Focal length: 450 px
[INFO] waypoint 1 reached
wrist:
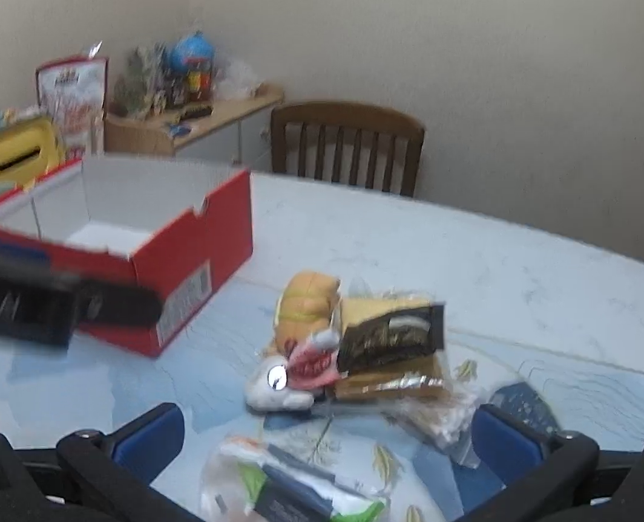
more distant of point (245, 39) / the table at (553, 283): Point (245, 39).
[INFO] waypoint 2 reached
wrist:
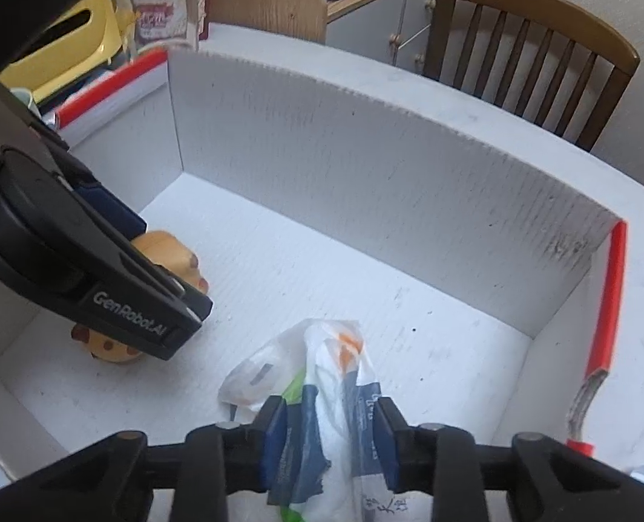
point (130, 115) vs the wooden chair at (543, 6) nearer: Point (130, 115).
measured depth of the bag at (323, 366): 18 centimetres.
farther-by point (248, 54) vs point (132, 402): 25 centimetres.
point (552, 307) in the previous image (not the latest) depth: 47 centimetres.
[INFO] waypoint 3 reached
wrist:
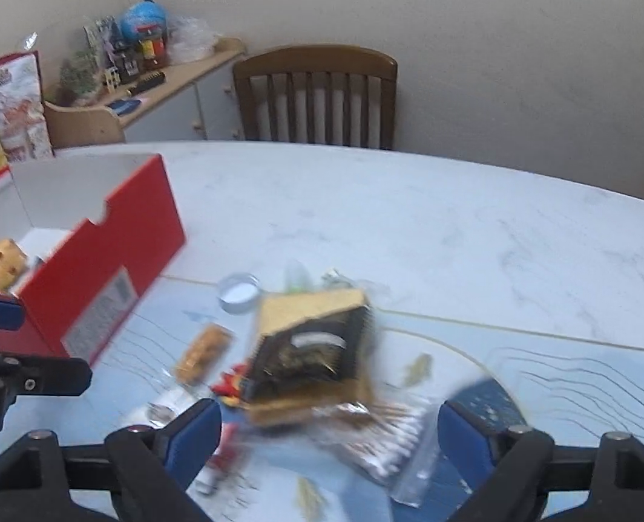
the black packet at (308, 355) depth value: 25 centimetres.
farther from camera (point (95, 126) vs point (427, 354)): Point (95, 126).
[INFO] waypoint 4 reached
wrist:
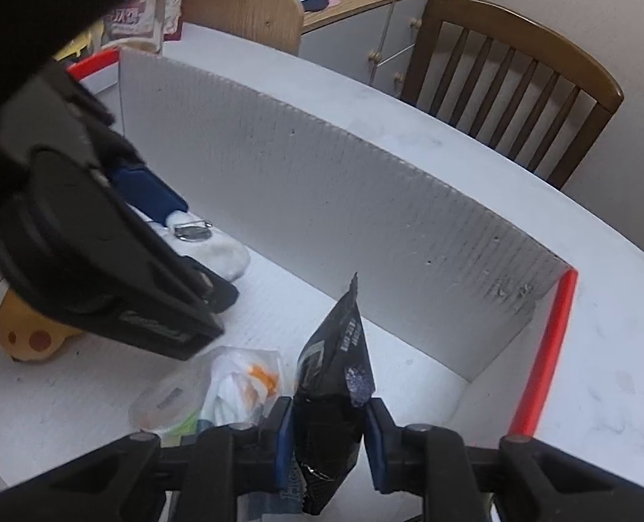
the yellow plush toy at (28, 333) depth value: 18 centimetres.
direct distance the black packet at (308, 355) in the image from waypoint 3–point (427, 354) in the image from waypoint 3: 13 centimetres.
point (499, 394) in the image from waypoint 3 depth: 30 centimetres.
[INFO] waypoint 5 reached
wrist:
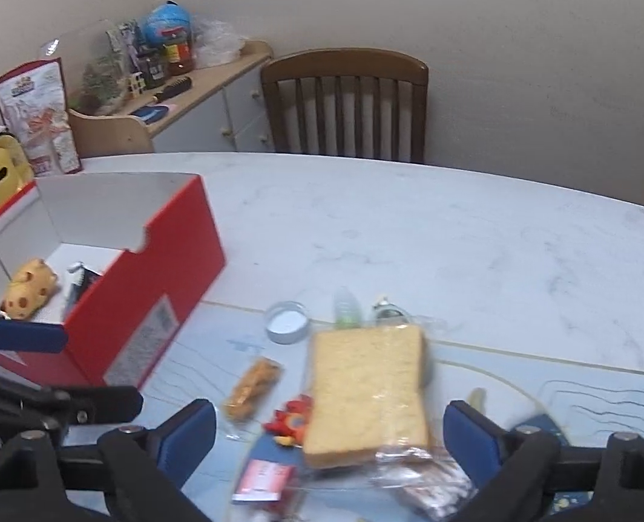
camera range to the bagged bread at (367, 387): 28 centimetres.
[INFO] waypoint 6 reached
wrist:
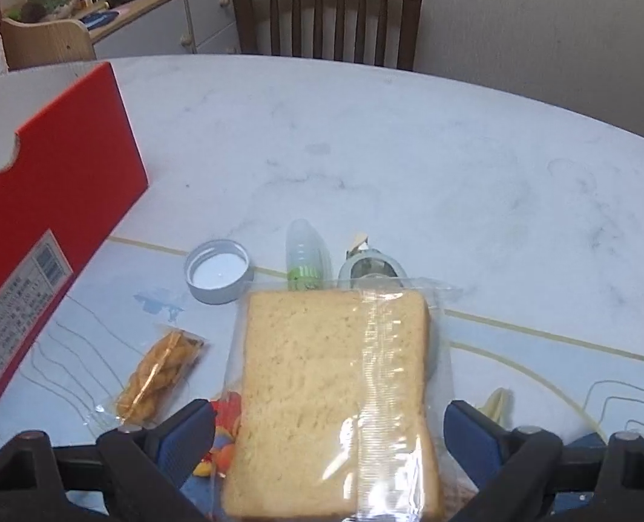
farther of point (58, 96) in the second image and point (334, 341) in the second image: Point (58, 96) in the second image.
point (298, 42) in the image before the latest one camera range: 117 centimetres.
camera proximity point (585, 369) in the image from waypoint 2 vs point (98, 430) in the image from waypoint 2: Point (585, 369) in the image from waypoint 2.
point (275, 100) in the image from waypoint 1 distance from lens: 128 centimetres.
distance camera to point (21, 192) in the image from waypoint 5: 48 centimetres.
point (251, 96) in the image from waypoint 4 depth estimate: 21 centimetres.
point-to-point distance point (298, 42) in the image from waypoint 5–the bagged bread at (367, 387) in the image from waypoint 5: 114 centimetres.
